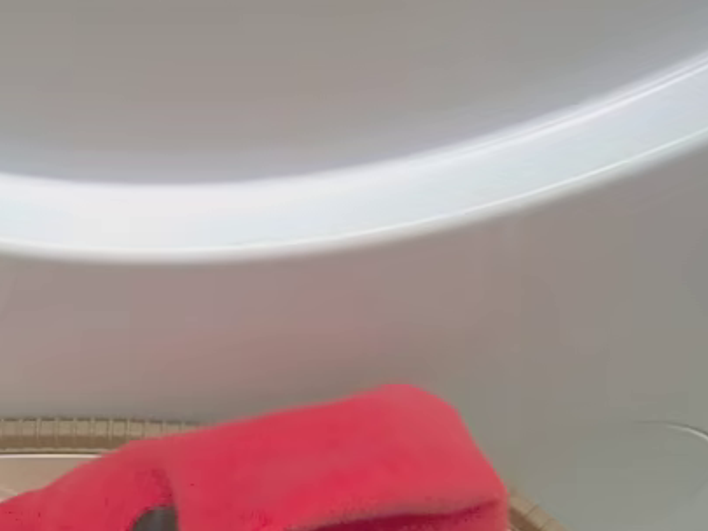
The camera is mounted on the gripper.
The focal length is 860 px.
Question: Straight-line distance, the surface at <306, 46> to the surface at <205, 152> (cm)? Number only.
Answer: 3.9

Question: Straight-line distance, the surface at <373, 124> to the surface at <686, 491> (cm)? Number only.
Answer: 26.5

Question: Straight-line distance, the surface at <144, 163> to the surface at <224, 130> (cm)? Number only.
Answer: 2.3

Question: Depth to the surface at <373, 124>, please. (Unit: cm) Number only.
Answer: 23.1

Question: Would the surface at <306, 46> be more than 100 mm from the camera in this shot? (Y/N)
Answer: Y.

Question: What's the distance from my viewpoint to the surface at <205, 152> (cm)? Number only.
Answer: 23.0

